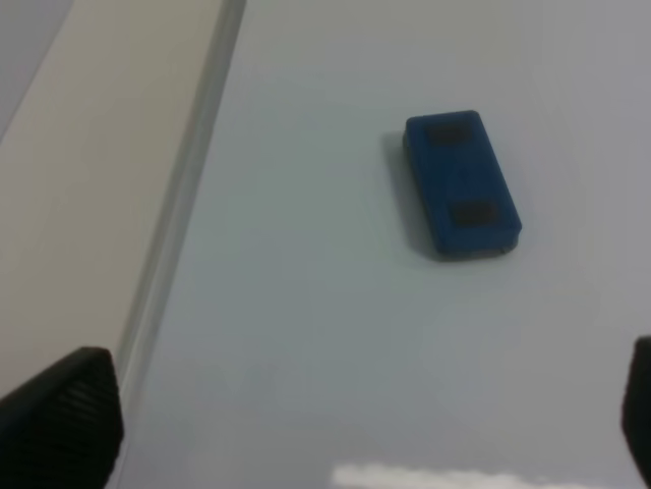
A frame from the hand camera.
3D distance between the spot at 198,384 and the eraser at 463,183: 22 cm
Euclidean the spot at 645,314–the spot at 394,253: 16 cm
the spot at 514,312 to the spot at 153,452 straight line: 24 cm
